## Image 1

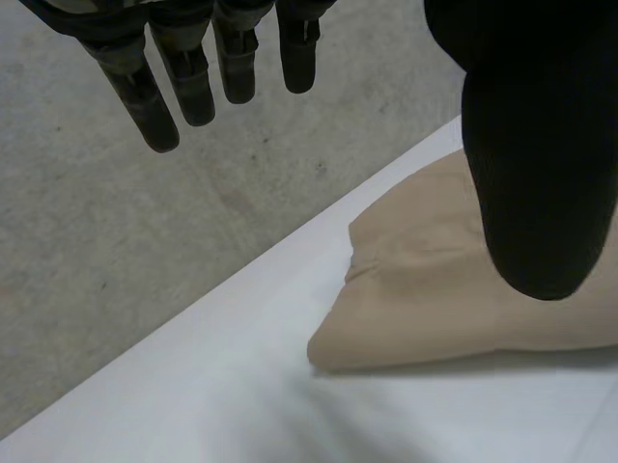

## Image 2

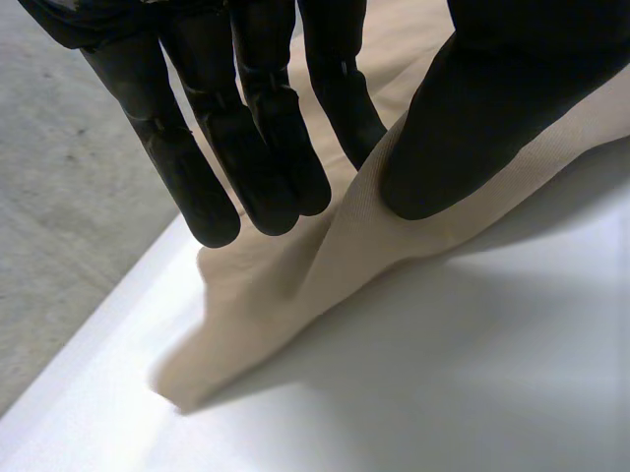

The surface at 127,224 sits 53.9 cm from the camera.
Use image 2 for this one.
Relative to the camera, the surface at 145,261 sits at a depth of 51.4 cm.
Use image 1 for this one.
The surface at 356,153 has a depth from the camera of 77.3 cm.
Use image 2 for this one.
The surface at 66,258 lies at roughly 48.4 cm from the camera.
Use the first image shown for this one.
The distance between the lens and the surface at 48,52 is 51.0 cm.
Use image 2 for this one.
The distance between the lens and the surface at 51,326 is 46.4 cm.
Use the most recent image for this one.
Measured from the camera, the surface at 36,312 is 45.7 cm away.
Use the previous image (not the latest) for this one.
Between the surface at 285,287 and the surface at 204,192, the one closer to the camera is the surface at 285,287.
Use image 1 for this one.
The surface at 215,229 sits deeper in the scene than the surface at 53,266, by 11.2 cm.
